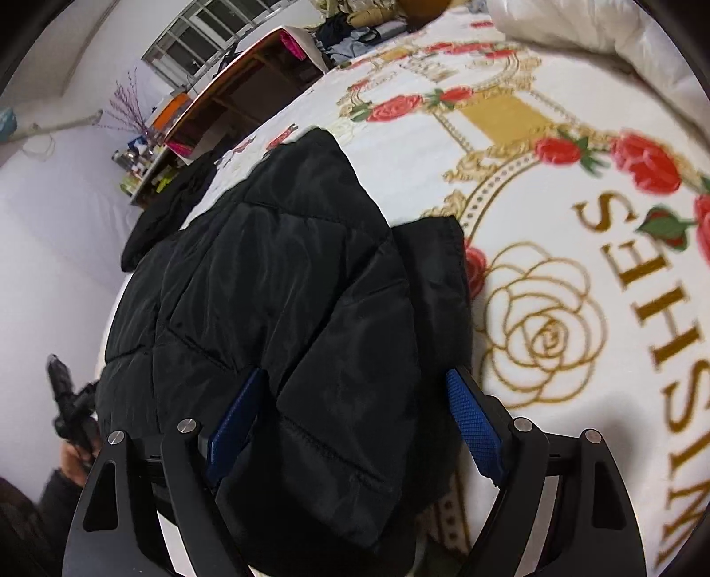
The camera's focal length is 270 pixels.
Q: Depth-wise, the spot at pixel (370, 464) or the spot at pixel (521, 317): which comes first?
A: the spot at pixel (370, 464)
Q: How far apart are the spot at pixel (414, 248) and the spot at pixel (439, 423) in real space, point to point?
A: roughly 93 mm
Q: Estimate how far from the lens the spot at pixel (414, 248) is.
A: roughly 149 mm
Q: The spot at pixel (491, 266) or the spot at pixel (234, 347): which one is nearer the camera?
A: the spot at pixel (234, 347)
Q: Depth of the spot at pixel (232, 345) from the viewer?
A: roughly 136 mm
